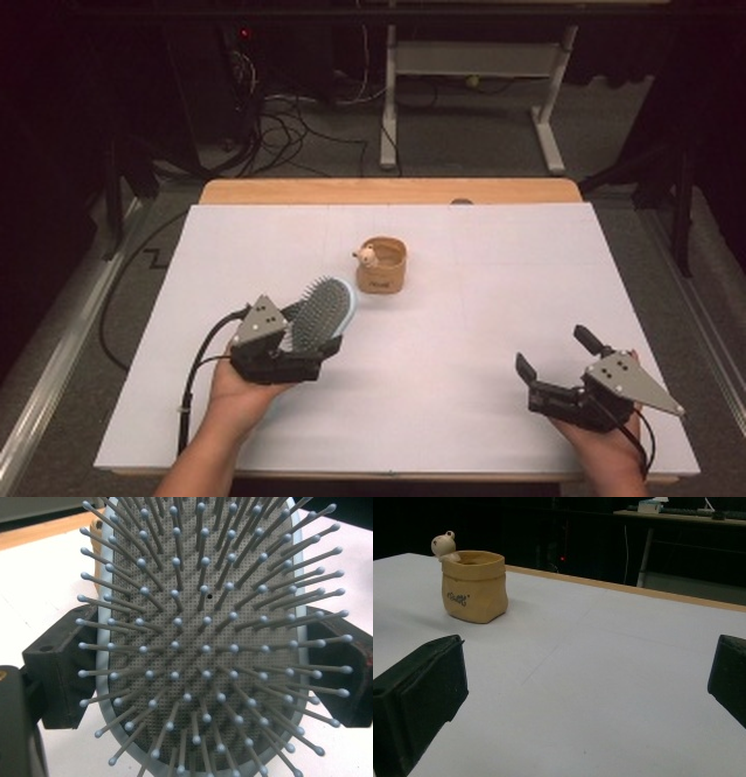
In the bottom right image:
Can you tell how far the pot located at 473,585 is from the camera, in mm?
The camera is 298 millimeters from the pot located at 473,585.

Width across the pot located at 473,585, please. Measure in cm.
Approximately 7.8 centimeters.

